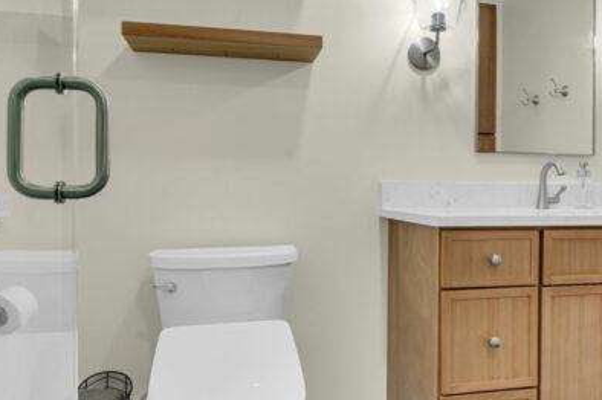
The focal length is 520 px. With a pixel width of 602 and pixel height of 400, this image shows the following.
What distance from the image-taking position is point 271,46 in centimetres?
170

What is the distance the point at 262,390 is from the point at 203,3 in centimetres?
128

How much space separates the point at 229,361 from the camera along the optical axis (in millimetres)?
1425

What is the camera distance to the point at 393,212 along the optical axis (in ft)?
5.87

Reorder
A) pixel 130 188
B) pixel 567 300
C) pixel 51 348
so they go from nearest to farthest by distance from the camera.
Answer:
pixel 51 348 → pixel 567 300 → pixel 130 188

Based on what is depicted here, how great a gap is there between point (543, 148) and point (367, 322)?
987mm

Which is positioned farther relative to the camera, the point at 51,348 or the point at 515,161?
the point at 515,161

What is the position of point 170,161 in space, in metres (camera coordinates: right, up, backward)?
(-0.43, 0.13, -1.83)

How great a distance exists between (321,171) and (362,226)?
0.26 metres

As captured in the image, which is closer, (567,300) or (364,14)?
(567,300)

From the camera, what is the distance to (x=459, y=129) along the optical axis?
1970mm

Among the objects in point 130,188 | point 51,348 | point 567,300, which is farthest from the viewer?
point 130,188

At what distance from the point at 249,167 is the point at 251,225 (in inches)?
8.1

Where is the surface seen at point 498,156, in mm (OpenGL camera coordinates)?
(793, 174, -2001)

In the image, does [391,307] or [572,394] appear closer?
[572,394]

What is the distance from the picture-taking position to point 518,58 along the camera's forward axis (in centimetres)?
199

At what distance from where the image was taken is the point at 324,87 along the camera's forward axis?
6.22ft

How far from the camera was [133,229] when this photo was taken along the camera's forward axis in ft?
5.97

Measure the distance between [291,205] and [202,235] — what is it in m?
0.32

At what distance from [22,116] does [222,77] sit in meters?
0.91

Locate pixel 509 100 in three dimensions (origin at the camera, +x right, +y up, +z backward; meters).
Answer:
(0.83, 0.40, -1.99)

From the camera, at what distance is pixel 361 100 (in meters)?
1.92

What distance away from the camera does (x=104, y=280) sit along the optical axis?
181 cm
